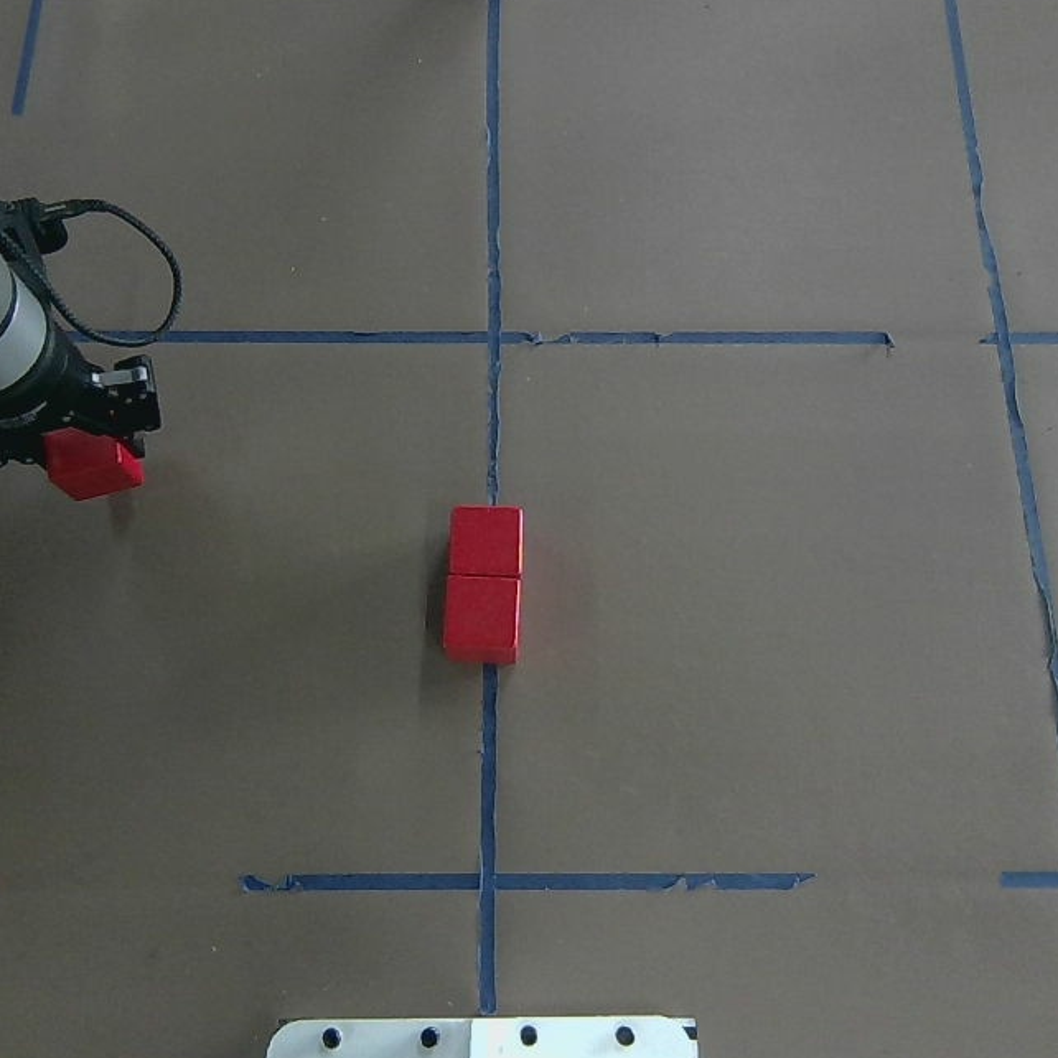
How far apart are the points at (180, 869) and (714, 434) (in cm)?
48.4
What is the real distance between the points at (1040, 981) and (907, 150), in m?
0.639
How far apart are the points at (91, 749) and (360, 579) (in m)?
0.214
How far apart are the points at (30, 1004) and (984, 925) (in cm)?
61.4
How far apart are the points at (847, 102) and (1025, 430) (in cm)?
32.1
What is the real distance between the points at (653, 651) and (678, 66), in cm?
50.9
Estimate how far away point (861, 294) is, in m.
0.918
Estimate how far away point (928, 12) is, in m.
1.016
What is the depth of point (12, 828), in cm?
76.4
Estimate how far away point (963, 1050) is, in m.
0.723
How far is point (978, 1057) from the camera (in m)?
0.721
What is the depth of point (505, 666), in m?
0.802
